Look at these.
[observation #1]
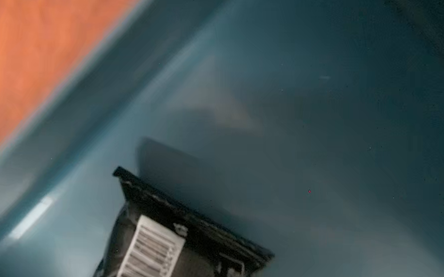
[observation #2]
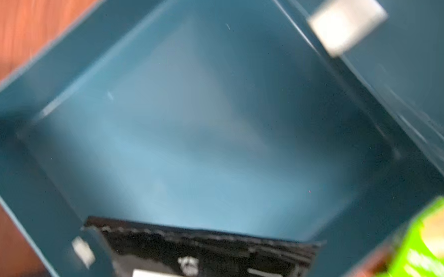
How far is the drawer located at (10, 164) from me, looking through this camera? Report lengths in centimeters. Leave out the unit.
19.5
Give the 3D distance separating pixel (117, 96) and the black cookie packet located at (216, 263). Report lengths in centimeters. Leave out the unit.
18.2
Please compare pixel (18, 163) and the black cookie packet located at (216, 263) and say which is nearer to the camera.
black cookie packet located at (216, 263)
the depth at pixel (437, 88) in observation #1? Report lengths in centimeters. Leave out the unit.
12.8
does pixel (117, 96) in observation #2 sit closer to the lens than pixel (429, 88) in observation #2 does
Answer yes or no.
no
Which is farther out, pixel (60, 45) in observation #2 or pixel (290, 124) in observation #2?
pixel (290, 124) in observation #2
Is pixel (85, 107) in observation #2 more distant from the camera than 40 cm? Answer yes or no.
no
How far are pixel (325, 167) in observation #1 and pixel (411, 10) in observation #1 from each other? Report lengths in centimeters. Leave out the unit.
5.9
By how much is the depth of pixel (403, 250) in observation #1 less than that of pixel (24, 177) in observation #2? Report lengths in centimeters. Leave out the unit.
7.3
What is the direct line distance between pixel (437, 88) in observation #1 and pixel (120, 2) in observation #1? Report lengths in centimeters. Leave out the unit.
11.6
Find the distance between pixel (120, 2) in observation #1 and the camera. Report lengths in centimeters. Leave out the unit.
12.0
